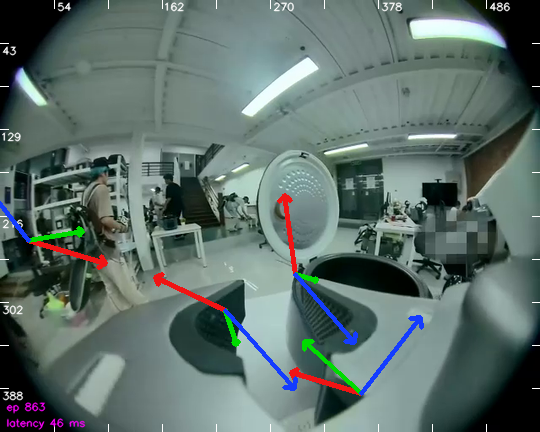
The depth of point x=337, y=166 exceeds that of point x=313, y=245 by 4.39 meters.
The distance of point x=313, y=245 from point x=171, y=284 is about 2.19 meters.
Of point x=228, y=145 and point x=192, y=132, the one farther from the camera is point x=228, y=145.
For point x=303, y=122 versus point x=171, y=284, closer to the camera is point x=171, y=284.
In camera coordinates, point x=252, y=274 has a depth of 1.90 meters.
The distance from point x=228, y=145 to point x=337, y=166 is 4.21 meters.
